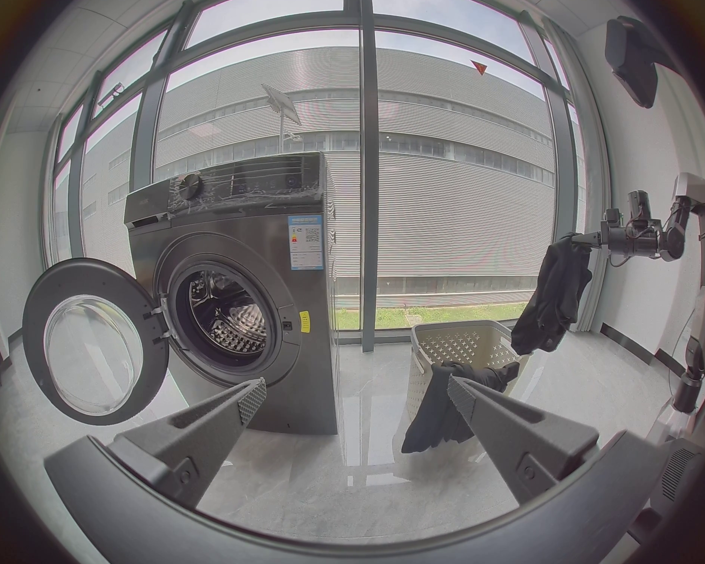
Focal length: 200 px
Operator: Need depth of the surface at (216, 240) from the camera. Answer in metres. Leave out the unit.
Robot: 0.376
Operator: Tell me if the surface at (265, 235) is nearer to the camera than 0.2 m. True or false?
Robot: false
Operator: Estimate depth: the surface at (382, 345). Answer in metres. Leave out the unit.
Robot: 1.142
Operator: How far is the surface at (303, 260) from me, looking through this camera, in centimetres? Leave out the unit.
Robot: 39.3
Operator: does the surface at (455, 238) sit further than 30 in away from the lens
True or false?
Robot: true
